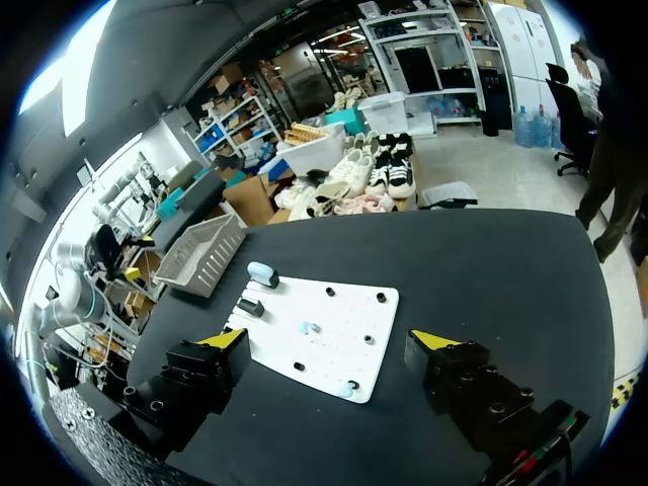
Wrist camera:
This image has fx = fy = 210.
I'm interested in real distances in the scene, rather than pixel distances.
As the crow flies, point [265, 214] to point [400, 264] is 152cm.
The camera's distance to point [253, 166] is greater than its distance to point [400, 264] by 307cm.
The distance between the lens and point [289, 340] is 30cm.
The distance between the lens and point [265, 214] is 166cm.
In camera coordinates, point [273, 120] has a depth of 299cm.
Given point [291, 400] and point [378, 127], the farther one from the lens is point [378, 127].
